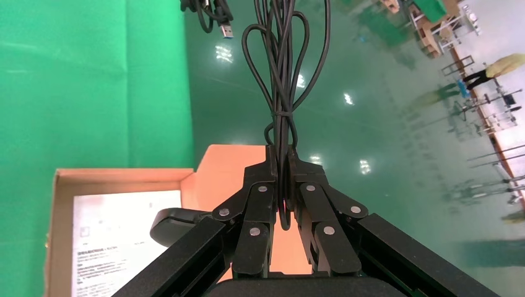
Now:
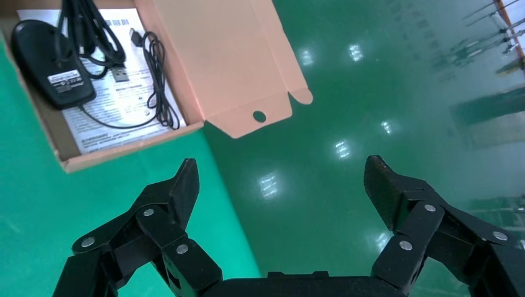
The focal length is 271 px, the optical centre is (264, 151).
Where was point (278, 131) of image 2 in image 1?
out of view
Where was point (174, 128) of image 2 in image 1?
out of view
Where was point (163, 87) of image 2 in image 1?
hidden
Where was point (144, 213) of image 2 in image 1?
on the gripper
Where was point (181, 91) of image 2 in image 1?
hidden
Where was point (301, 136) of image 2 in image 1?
out of view
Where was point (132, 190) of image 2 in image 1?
out of view
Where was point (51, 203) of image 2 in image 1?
out of view
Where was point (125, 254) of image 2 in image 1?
on the gripper
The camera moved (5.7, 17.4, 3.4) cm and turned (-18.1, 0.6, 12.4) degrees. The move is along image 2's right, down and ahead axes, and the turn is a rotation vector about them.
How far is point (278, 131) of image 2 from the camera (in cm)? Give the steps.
Same point in image 1: out of view, so can't triangulate
Depth by eye ≈ 55.6 cm
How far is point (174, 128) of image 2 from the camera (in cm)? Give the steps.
Same point in image 1: out of view, so can't triangulate
Depth by eye ≈ 41.5 cm
